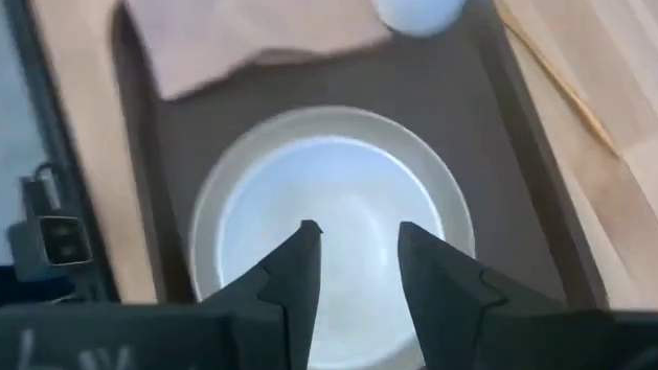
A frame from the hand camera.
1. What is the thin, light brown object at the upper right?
It is a thin stick that looks wooden, perhaps a chopstick.
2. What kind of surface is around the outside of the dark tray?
It is a light wooden surface, like a tabletop.
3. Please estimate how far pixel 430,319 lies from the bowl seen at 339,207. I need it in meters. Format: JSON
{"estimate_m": 0.211}
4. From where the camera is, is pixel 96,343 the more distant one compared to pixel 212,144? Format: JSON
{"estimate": false}
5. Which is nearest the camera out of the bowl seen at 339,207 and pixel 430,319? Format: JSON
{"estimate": "pixel 430,319"}
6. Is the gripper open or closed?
The gripper is open, with a gap between its two black fingers.
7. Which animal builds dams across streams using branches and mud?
Beavers build dams from branches and mud.
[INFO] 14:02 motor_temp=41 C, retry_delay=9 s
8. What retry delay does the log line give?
The log line gives a retry delay of 9 s.
